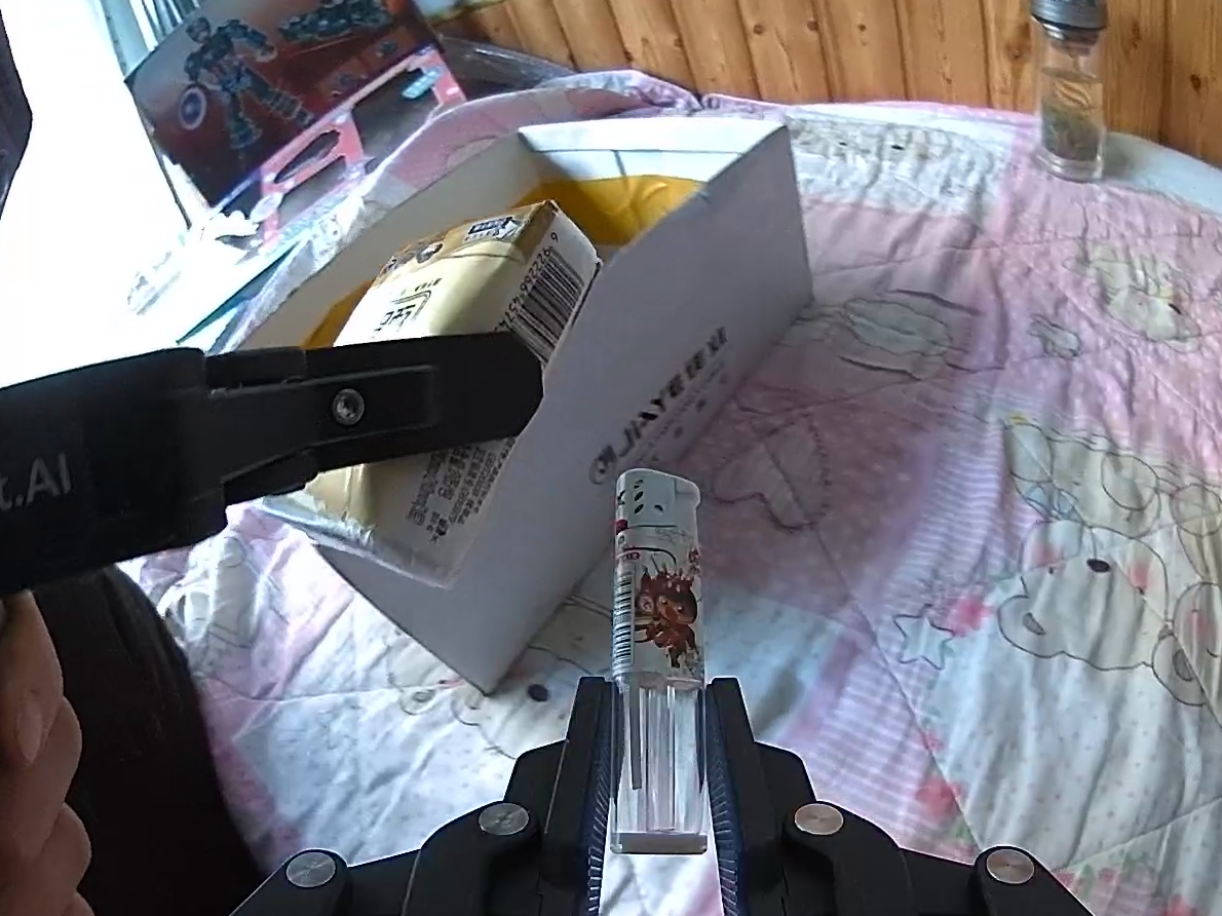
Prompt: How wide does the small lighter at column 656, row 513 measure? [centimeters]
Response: 1.8 centimeters.

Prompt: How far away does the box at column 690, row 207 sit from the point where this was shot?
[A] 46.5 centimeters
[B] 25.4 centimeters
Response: B

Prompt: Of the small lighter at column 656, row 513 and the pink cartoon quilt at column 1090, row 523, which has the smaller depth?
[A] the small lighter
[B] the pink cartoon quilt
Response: A

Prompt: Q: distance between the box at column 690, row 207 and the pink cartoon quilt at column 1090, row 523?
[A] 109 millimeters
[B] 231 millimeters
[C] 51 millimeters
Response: B

